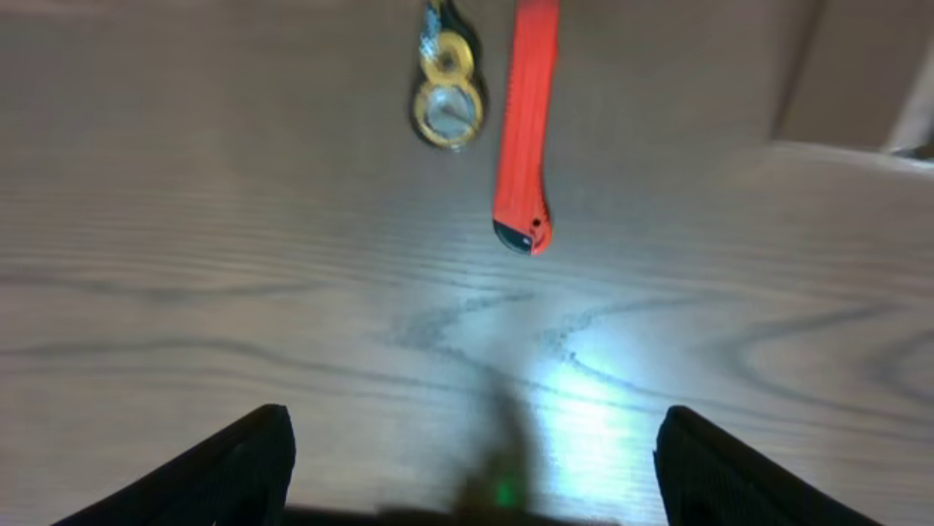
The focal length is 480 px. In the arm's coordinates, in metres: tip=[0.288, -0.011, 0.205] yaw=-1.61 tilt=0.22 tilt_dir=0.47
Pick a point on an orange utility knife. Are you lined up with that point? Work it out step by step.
Orange utility knife: pixel (520, 206)
Where the gripper would land: (504, 232)
Gap right in the picture: about 0.009 m
Gap up in the picture: about 0.016 m
Picture right, in the arm's axes = (cos(yaw), sin(yaw)) = (cos(-1.61), sin(-1.61)) = (-0.039, -0.999)
Picture up, in the arm's axes = (-sin(yaw), cos(yaw)) = (0.999, -0.039)
Move = gap right * picture right + gap up * picture up = 0.009 * (-0.039, -0.999) + 0.016 * (0.999, -0.039) = (0.016, -0.010) m
Target = tip + move = (0.288, -0.011) + (0.016, -0.010) = (0.304, -0.021) m
Distance to move = sqrt(0.016^2 + (-0.010)^2) = 0.019 m
Lined up (within 0.02 m)? 0.019 < 0.02, so yes
